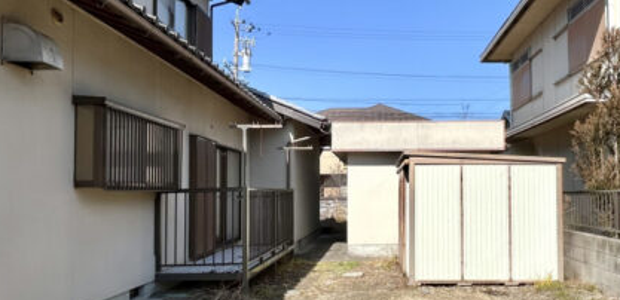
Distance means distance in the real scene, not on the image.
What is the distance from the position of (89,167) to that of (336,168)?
24974 mm

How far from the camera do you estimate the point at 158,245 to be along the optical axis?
22.9ft

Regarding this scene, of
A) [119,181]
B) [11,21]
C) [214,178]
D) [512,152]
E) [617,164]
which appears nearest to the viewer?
[11,21]

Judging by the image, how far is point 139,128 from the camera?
19.8 feet

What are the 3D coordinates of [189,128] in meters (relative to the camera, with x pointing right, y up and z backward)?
(-1.69, 0.30, -7.93)

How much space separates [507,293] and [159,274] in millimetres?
4527

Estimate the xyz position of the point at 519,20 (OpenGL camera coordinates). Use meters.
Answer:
(4.98, 3.05, -11.79)

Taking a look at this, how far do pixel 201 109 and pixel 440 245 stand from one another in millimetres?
4238

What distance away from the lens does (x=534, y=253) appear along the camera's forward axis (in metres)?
7.00

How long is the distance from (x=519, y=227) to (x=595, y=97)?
2298mm

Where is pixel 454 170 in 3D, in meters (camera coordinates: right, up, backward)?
(2.13, -0.30, -7.33)

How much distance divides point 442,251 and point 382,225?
122 inches

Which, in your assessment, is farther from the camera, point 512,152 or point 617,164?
point 512,152

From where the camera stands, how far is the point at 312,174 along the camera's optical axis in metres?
13.9

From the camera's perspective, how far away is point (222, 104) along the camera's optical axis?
9471 millimetres

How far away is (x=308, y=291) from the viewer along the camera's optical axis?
6.93 meters

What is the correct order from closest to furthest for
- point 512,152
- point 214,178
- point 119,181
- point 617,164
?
point 119,181, point 617,164, point 214,178, point 512,152

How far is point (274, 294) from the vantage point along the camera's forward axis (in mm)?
6714

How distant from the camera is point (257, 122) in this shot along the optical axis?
10950 mm

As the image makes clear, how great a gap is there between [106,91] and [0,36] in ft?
4.87

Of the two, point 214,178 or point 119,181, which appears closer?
point 119,181

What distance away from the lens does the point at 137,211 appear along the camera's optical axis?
6.41 m

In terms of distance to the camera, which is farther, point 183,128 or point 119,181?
point 183,128
